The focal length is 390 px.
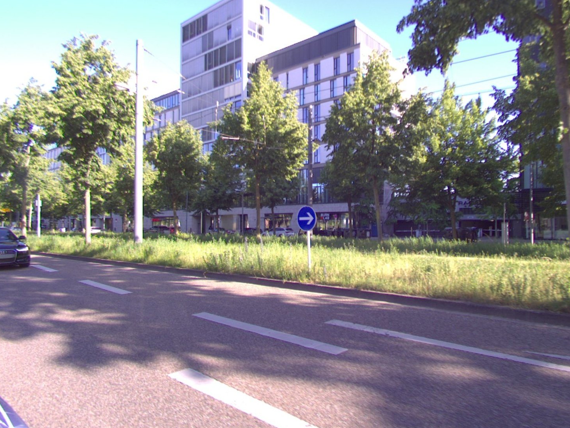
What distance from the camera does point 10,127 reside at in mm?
24829

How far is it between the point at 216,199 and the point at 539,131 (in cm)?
3626

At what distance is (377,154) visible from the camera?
24.1 meters

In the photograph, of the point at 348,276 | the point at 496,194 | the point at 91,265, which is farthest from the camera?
the point at 496,194

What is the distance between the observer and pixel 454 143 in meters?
29.4

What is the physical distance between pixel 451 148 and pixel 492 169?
3.60 metres

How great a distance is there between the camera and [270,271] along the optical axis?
377 inches

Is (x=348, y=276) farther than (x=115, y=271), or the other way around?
(x=115, y=271)

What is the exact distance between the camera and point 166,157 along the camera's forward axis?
3281 centimetres

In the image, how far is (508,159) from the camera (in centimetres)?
2730

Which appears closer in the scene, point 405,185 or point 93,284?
point 93,284

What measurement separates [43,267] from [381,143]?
691 inches

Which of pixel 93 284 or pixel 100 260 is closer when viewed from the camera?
pixel 93 284

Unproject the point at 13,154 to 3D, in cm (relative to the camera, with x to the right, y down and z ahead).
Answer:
(-1706, -364, 2602)

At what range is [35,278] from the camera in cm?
1195

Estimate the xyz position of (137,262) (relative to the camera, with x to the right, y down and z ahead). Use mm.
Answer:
(-5090, 1645, 14000)

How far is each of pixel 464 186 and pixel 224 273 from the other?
22080 mm

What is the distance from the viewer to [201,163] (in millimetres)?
35379

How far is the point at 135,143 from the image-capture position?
16540 mm

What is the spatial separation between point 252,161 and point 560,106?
2578cm

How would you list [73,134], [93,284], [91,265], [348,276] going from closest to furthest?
[348,276]
[93,284]
[91,265]
[73,134]

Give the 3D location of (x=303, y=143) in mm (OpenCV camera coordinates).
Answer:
(1323, -4716, 27067)

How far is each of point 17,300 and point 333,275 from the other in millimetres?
6450
